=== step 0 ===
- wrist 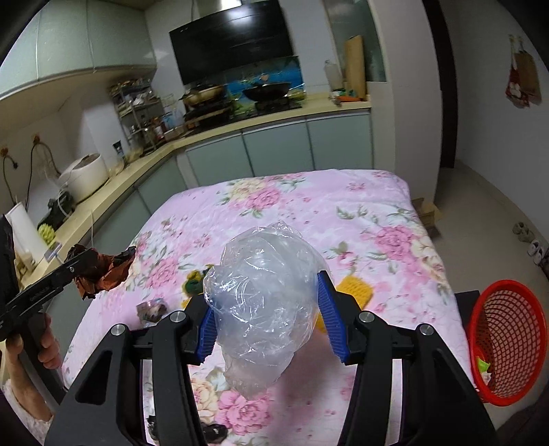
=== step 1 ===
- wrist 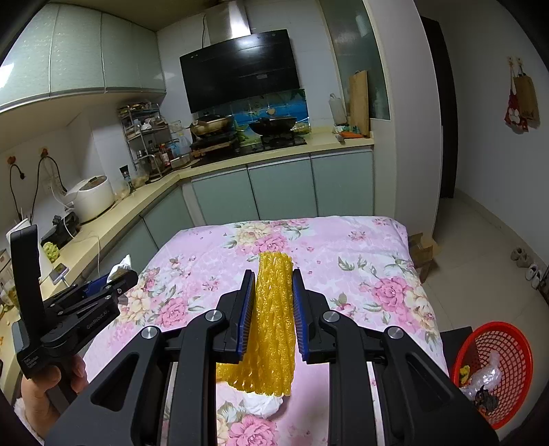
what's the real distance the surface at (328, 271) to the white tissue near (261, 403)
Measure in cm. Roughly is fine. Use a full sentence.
A string stretched from the surface at (328, 271) to the white tissue near (261, 403) would measure 27 centimeters.
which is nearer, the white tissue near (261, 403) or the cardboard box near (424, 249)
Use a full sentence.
Comparing the white tissue near (261, 403) and the cardboard box near (424, 249), the smaller distance from the camera belongs to the white tissue.
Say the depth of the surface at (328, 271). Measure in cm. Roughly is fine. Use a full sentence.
The camera sees the surface at (328, 271) at a depth of 40 centimeters.
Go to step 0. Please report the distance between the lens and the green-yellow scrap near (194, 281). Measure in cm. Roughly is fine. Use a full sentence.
The estimated depth of the green-yellow scrap near (194, 281) from the camera is 29 centimeters.
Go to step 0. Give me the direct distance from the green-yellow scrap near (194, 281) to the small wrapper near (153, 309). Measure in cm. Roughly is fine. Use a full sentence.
The 3D distance between the green-yellow scrap near (194, 281) and the small wrapper near (153, 309) comes to 8 centimeters.
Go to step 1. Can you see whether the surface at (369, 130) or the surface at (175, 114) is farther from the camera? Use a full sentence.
Out of the surface at (369, 130) and the surface at (175, 114), the one further from the camera is the surface at (175, 114).
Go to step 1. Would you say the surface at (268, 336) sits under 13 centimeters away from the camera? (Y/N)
Y
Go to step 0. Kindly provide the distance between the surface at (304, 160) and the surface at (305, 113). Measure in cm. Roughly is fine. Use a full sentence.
The vector from the surface at (304, 160) to the surface at (305, 113) has a length of 28 centimeters.
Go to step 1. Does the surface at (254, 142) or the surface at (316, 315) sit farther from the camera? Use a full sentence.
Ranking the surface at (254, 142) and the surface at (316, 315) by depth, the farther comes out as the surface at (254, 142).
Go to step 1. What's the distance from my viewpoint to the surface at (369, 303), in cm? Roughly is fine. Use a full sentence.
From the lens, the surface at (369, 303) is about 30 centimeters away.
